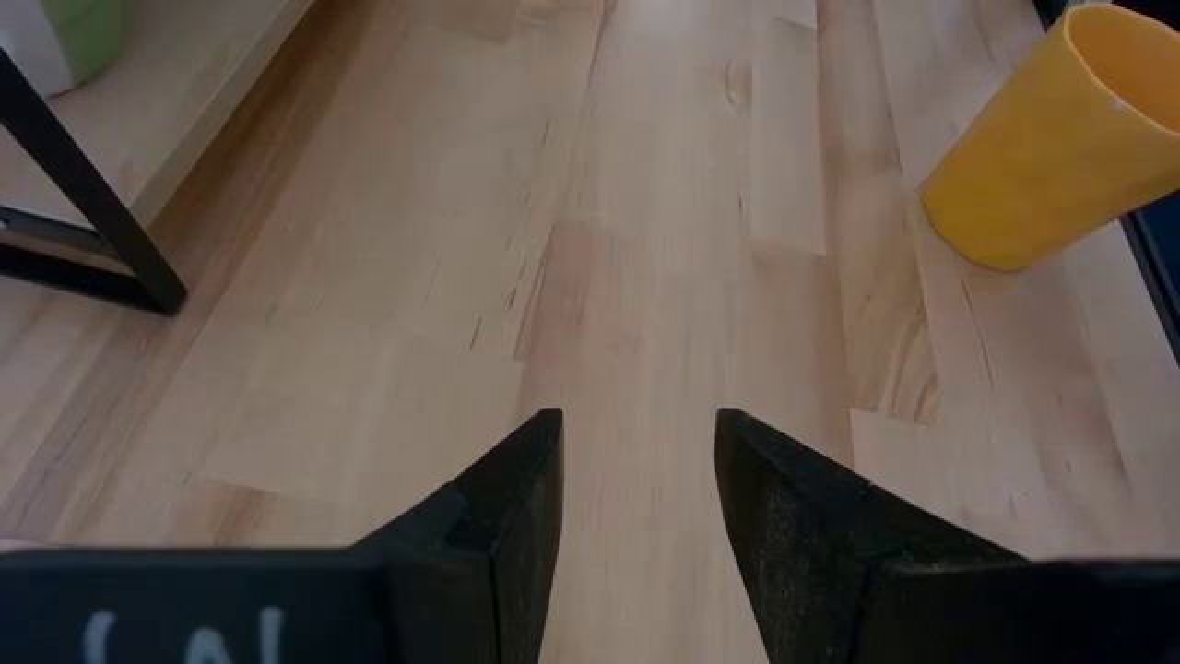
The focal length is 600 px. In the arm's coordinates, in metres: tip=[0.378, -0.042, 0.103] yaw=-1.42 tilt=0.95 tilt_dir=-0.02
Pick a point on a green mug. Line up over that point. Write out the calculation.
Green mug: pixel (59, 34)
Going straight down, the gripper lands at: (553, 569)
Gap right in the picture ≈ -0.164 m
Gap up in the picture ≈ 0.127 m
Picture right, in the arm's axes = (cos(yaw), sin(yaw)) = (cos(-1.42), sin(-1.42)) = (0.150, -0.989)
Picture up, in the arm's axes = (-sin(yaw), cos(yaw)) = (0.989, 0.150)
Move = gap right * picture right + gap up * picture up = -0.164 * (0.150, -0.989) + 0.127 * (0.989, 0.150) = (0.101, 0.181) m
Goal = tip + move = (0.378, -0.042) + (0.101, 0.181) = (0.479, 0.139) m
Distance to move = sqrt(0.101^2 + 0.181^2) = 0.207 m
Lined up already (within 0.02 m)? 0.207 >= 0.02, so no
